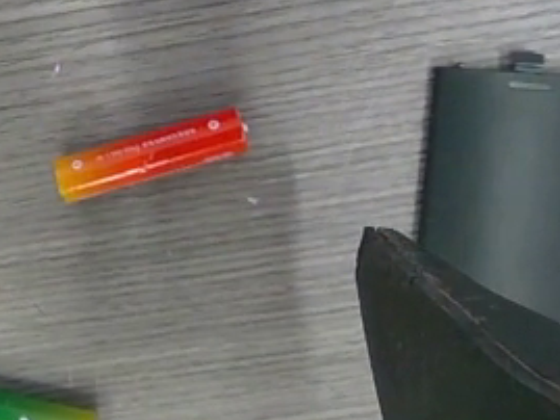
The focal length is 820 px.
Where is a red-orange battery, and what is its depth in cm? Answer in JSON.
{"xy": [100, 169], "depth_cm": 17.6}
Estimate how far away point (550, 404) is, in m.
0.07
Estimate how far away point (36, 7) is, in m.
0.18
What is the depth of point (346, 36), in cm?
18.1
